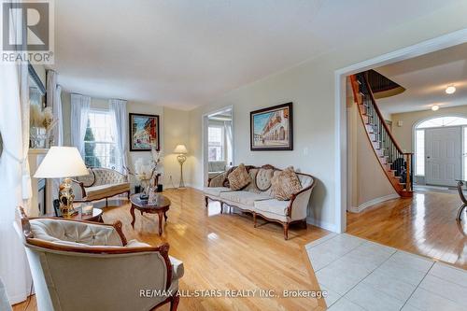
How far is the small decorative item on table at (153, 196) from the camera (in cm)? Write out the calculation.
Opposite edges: (154, 186), (152, 204)
True size ≈ 29.1 cm
Size in pixels = √((154 − 152)² + (204 − 186)²) = 18 px
Focal length ≈ 210 px
Distance = focal length × true size ÷ size in pixels = 210 × 29.1 ÷ 18 = 339.5 cm
